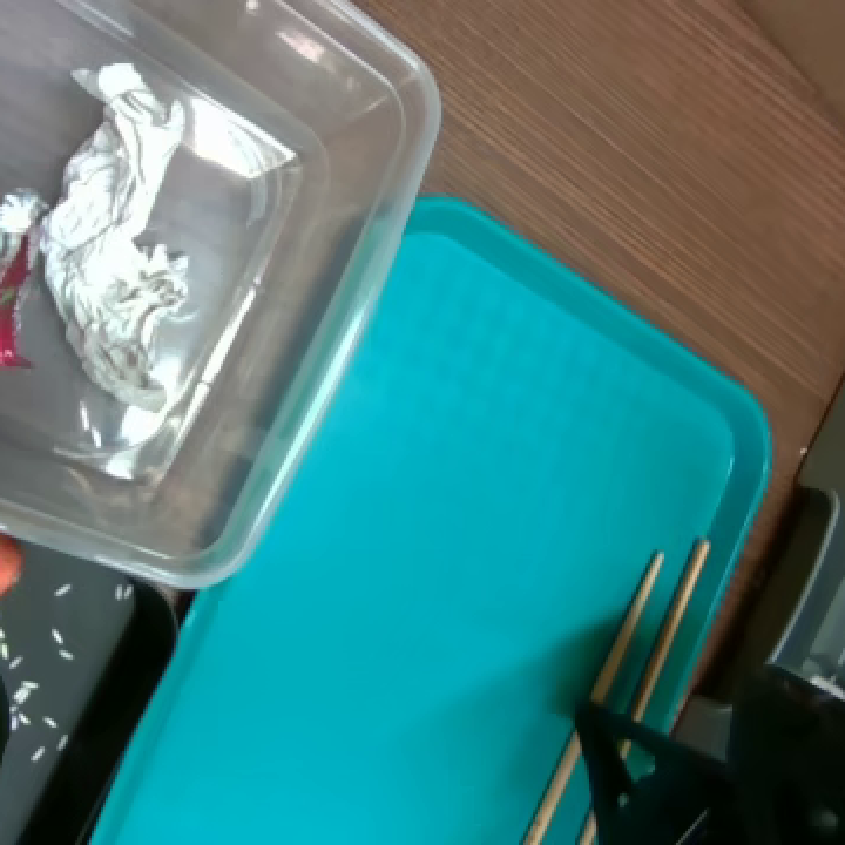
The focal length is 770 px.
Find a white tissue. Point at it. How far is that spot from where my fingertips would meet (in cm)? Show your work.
Where the fingertips would meet: at (362, 694), depth ~ 9.5 cm
White tissue: at (116, 280), depth ~ 28.3 cm
Ahead = object depth - fingertip depth = 28.3 - 9.5 = 18.8 cm
Right of the fingertips ~ -9.4 cm
Down from the fingertips ~ -8.7 cm
Distance = sqrt(ahead**2 + right**2 + down**2) = sqrt(18.8**2 + (-9.4)**2 + (-8.7)**2) = 22.7 cm
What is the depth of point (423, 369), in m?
0.373
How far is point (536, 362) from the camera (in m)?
0.399
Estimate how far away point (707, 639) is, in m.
0.481
